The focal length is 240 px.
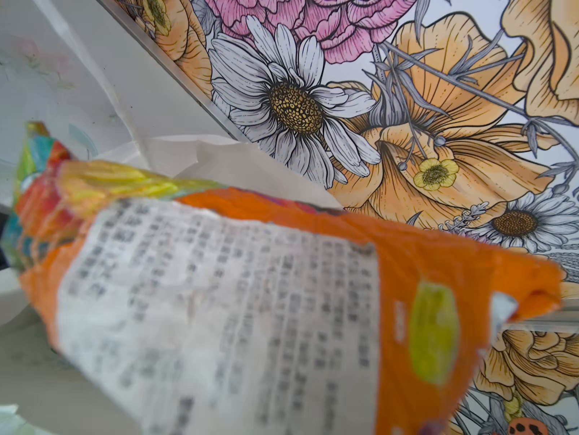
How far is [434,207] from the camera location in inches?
16.83

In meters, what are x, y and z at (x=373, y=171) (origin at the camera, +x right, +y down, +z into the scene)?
(0.152, -0.076, 0.440)

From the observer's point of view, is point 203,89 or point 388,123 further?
point 203,89

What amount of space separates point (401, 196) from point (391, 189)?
0.02 metres

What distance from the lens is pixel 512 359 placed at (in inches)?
17.56

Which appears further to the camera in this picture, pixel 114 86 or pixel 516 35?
pixel 114 86

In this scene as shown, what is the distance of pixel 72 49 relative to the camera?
0.39 metres

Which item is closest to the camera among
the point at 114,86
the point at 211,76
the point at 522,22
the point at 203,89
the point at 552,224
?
the point at 522,22

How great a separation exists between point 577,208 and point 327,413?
474 millimetres

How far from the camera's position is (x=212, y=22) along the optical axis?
405 mm

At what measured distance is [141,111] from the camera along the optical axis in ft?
1.38

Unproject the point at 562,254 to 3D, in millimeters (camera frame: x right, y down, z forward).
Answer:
(430, 54, 372)

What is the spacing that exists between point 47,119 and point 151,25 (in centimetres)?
24.8

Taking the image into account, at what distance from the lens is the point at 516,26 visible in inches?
9.89

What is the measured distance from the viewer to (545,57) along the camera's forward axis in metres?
0.25

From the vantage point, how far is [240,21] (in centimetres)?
38.3

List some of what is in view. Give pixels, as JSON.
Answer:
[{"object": "orange-and-white packet", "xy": [253, 301]}]

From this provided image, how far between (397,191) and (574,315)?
36.3 centimetres
